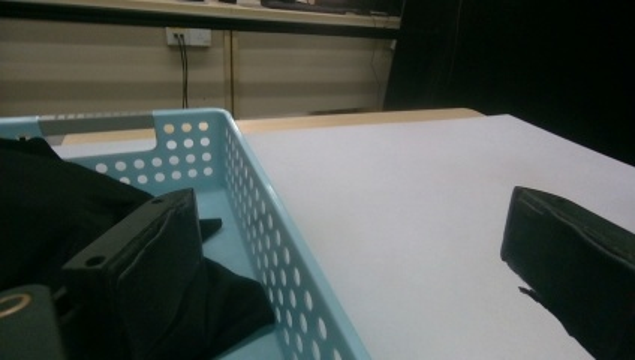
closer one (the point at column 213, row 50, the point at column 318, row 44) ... The point at column 213, row 50.
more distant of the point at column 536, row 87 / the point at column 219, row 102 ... The point at column 219, row 102.
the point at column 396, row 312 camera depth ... 0.23 m.
